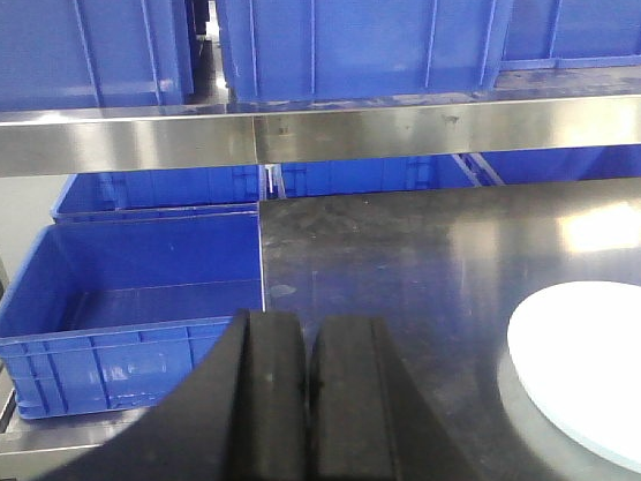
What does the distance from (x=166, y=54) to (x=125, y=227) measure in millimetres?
594

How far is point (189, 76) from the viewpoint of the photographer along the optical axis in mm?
628

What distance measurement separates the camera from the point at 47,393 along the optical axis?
2.868 feet

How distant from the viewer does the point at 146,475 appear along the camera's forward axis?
2.50 inches

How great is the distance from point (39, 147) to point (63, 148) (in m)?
0.024

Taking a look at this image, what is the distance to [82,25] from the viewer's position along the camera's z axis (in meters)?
0.564

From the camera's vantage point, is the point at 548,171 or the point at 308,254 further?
the point at 548,171

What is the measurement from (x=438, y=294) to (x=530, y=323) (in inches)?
3.10

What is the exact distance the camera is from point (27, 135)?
57.3 centimetres

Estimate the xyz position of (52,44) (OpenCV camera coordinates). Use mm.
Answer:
(-276, -202, 571)

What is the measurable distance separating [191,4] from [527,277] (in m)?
0.457

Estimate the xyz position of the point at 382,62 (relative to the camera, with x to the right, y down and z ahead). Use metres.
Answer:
(0.069, -0.201, 0.643)

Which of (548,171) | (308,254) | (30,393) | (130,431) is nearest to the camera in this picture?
(130,431)

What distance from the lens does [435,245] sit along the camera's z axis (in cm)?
56.6

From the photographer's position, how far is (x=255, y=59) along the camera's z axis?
620 millimetres

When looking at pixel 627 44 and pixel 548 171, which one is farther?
pixel 548 171

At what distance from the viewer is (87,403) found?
0.896m

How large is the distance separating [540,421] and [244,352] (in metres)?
0.345

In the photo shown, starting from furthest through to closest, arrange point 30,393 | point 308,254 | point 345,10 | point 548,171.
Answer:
point 548,171
point 30,393
point 345,10
point 308,254

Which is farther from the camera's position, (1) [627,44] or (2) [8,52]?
(1) [627,44]

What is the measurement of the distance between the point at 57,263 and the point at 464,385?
907 millimetres

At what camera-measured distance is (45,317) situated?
100.4cm

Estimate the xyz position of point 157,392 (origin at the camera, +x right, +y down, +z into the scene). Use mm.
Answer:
(-260, 242, 901)
